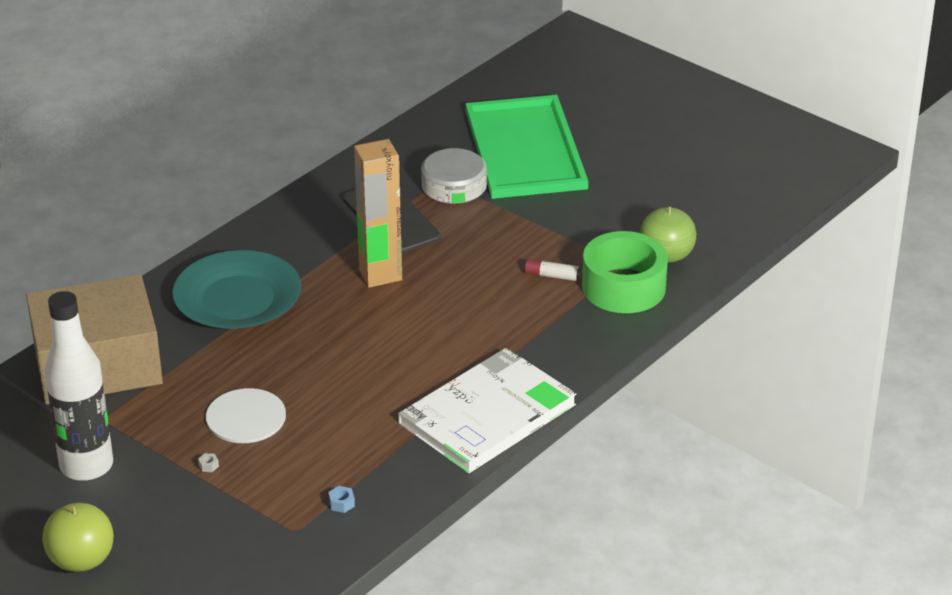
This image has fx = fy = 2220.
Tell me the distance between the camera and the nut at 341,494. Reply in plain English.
Approximately 2.44 m.
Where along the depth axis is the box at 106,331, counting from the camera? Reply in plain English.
I'd estimate 2.55 m.
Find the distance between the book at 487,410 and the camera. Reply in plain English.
The camera is 2.54 m from the book at 487,410.
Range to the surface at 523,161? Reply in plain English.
The camera is 2.96 m from the surface at 523,161.
